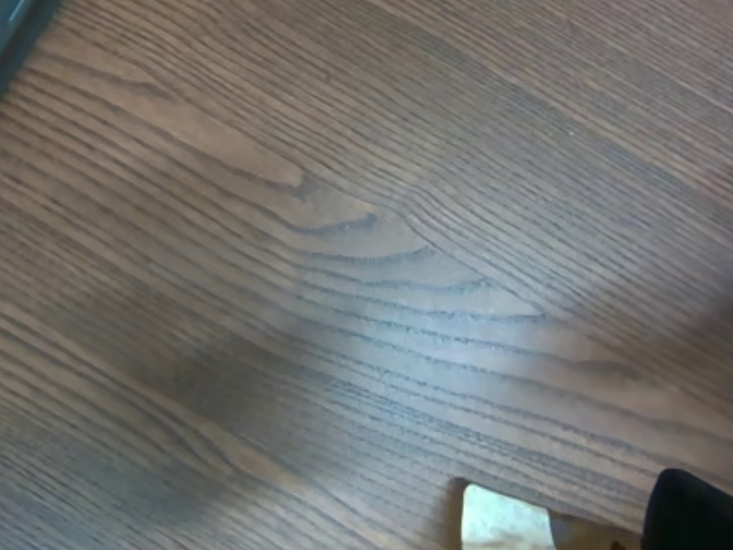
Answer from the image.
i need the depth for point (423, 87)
0.297 m from the camera.

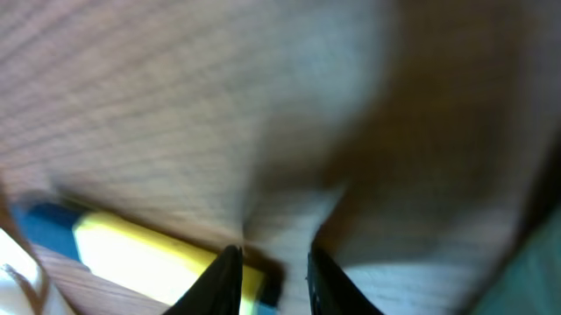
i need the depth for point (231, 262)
0.080 m from the camera.

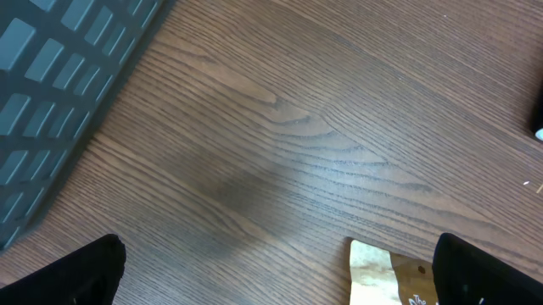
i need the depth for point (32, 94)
0.169 m from the camera.

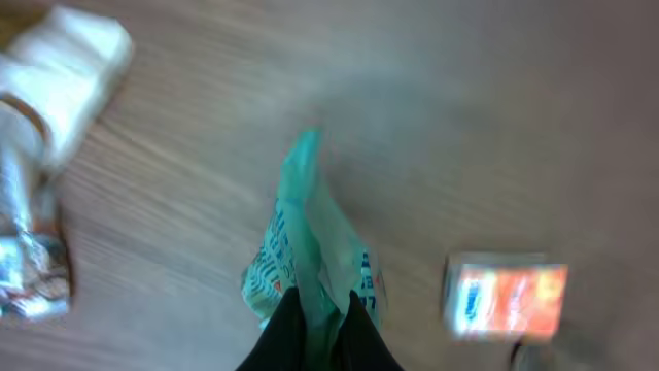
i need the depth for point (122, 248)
0.256 m from the camera.

